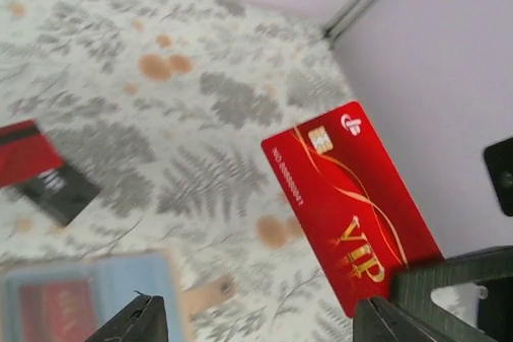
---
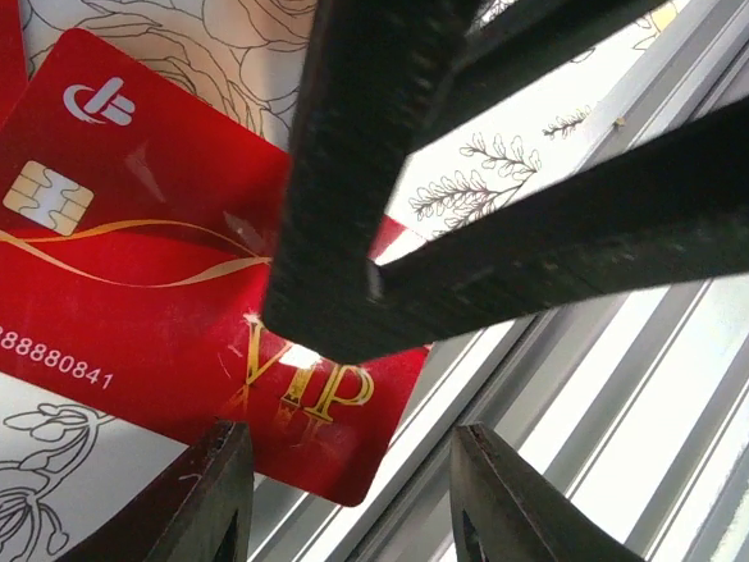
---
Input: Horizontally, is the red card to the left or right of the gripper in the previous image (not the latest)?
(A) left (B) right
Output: B
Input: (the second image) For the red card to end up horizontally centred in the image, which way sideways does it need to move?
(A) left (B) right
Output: B
